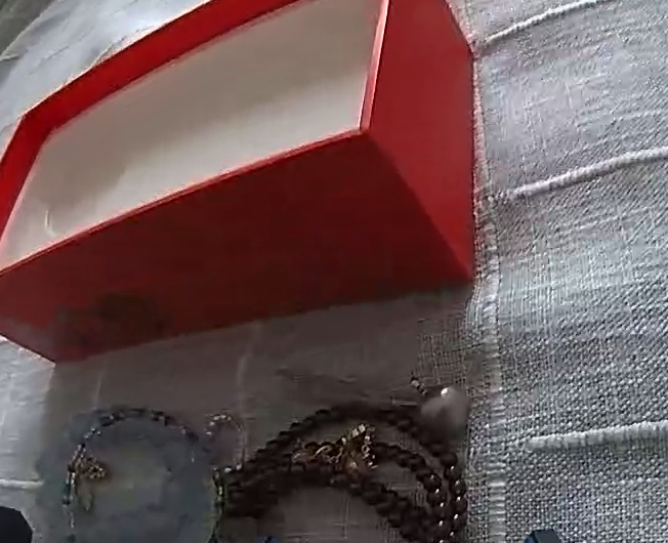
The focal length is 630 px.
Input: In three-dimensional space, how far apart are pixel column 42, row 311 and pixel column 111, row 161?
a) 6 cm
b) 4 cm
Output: a) 6 cm
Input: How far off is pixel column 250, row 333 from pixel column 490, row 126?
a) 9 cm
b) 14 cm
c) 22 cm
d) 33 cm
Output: a) 9 cm
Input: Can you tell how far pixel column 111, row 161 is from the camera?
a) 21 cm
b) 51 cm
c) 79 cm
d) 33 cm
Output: a) 21 cm
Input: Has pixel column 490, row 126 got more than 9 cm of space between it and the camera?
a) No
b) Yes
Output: b) Yes
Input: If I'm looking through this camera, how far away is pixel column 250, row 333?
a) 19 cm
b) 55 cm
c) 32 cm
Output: a) 19 cm
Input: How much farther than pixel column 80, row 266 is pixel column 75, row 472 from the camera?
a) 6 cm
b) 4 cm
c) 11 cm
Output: b) 4 cm
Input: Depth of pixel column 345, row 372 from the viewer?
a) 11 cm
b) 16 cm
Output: b) 16 cm
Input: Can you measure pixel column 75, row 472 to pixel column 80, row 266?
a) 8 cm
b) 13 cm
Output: a) 8 cm
